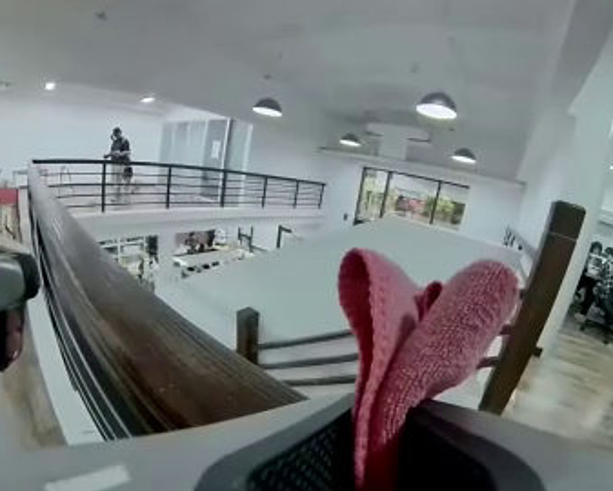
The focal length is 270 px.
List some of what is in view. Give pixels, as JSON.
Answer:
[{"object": "folded red cloth", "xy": [412, 348]}, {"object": "handrail", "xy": [120, 330]}]

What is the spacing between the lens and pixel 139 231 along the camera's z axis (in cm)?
477.8

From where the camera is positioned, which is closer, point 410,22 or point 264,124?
point 410,22

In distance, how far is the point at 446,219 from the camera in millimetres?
6358

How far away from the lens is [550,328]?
1730 mm

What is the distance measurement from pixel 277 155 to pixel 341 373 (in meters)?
6.145

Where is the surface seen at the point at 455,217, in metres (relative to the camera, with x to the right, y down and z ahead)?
(3.699, -0.771, 6.191)

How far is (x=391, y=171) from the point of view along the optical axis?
7.223 metres

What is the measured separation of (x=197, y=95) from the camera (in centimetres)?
484.4

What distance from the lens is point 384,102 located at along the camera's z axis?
5.371m

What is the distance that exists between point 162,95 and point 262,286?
4272mm

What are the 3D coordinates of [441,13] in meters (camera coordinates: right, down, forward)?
(1.355, -2.751, 2.405)

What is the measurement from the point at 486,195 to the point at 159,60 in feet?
23.209

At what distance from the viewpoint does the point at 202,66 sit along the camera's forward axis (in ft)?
14.904

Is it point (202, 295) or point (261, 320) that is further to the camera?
point (202, 295)

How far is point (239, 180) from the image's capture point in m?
6.161

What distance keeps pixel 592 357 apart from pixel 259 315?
3096 millimetres

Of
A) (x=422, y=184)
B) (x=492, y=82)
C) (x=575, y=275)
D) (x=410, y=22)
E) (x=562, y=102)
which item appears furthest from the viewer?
(x=422, y=184)
